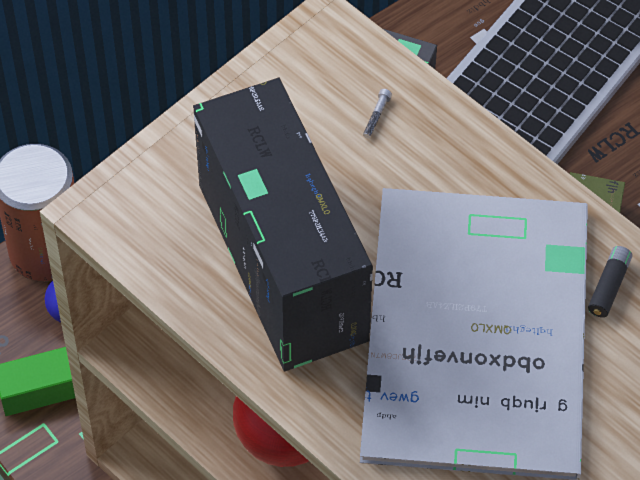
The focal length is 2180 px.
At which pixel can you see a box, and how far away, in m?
(283, 224), 1.362 m

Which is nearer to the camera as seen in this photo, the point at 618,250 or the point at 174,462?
the point at 618,250

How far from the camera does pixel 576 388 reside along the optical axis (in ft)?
4.591

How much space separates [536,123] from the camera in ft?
6.414

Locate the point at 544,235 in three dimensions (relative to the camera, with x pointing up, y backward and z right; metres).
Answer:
(0.003, -1.461, 0.151)

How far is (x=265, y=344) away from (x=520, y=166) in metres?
0.224

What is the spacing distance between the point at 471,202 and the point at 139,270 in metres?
0.229

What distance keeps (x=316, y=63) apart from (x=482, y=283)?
0.717ft

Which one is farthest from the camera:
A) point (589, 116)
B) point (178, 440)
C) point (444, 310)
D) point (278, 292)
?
point (589, 116)

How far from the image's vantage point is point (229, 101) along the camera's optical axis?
4.633ft

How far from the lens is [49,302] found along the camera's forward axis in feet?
6.024

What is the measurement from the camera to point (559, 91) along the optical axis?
77.71 inches

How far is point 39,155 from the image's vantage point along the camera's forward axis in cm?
180.7

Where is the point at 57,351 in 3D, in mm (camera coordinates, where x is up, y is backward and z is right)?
(-93, -1811, -218)

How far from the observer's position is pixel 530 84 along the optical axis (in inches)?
77.87

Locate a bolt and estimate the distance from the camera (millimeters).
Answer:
[377, 112], 1518 millimeters

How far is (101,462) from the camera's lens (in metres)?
1.777

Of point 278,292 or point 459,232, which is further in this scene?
point 459,232

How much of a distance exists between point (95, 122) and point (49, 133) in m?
0.067
